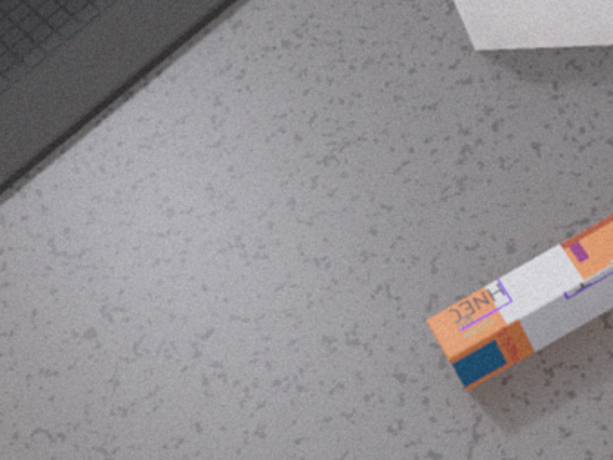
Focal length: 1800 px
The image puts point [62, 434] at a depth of 1.27 m.
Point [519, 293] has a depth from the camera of 1.15 m.
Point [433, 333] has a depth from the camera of 1.16 m.
